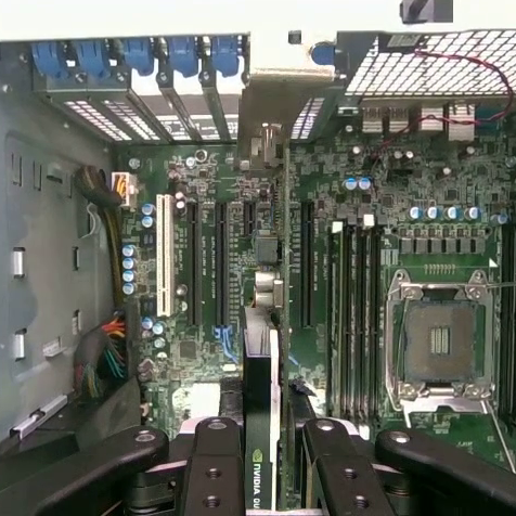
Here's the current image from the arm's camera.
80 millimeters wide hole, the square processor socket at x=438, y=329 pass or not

Yes.

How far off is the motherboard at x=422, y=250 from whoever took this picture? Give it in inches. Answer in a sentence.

In this image, the depth of the motherboard at x=422, y=250 is roughly 12 inches.

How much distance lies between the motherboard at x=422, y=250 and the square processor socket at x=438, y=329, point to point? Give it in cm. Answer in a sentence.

Measured point to point, the motherboard at x=422, y=250 and the square processor socket at x=438, y=329 are 6 centimeters apart.

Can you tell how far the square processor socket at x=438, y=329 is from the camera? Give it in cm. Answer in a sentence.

The range from the camera to the square processor socket at x=438, y=329 is 31 centimeters.

